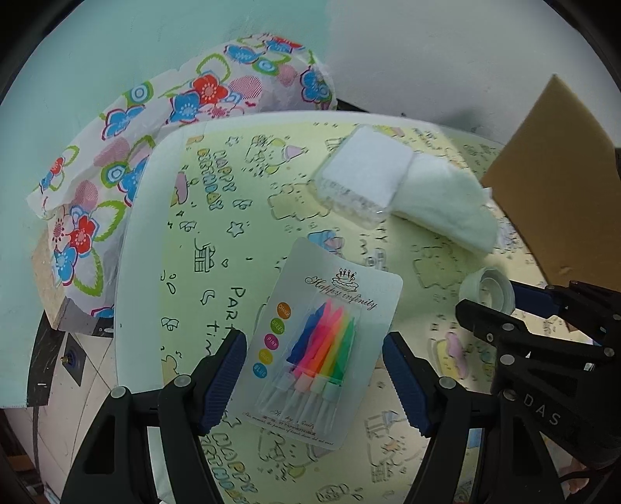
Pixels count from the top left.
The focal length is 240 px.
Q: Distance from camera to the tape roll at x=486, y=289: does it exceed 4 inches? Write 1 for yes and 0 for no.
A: 1
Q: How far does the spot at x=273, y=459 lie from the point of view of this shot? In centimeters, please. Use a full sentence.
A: The distance between the lens and the spot at x=273, y=459 is 11.6 centimeters.
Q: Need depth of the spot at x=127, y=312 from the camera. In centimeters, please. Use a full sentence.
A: From where the picture was taken, the spot at x=127, y=312 is about 13.7 centimeters away.
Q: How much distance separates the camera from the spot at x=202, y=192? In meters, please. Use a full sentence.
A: The distance between the lens and the spot at x=202, y=192 is 0.179 meters.
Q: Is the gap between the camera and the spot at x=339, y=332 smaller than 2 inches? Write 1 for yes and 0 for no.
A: 0
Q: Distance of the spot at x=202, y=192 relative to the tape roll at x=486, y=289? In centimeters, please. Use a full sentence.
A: Measured point to point, the tape roll at x=486, y=289 and the spot at x=202, y=192 are 25.1 centimeters apart.
